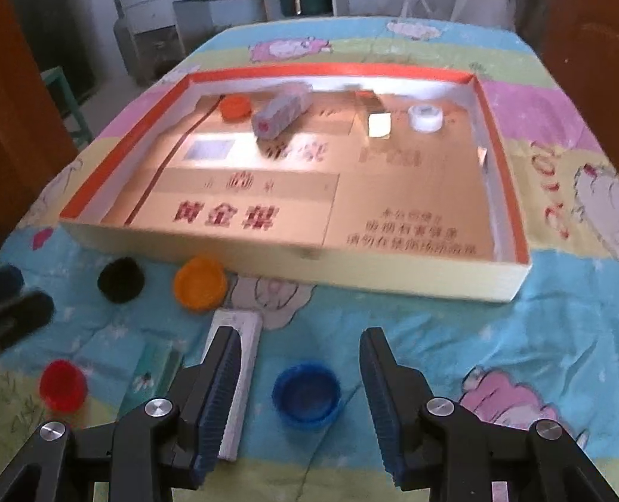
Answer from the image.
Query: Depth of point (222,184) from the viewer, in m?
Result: 0.265 metres.
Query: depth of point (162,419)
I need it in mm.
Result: 71 millimetres.
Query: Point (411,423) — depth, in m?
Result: 0.075 metres.
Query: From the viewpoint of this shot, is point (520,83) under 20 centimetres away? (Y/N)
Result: N.
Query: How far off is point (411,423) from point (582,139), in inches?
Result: 13.5 inches.
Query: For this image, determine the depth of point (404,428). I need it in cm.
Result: 7.5 centimetres.
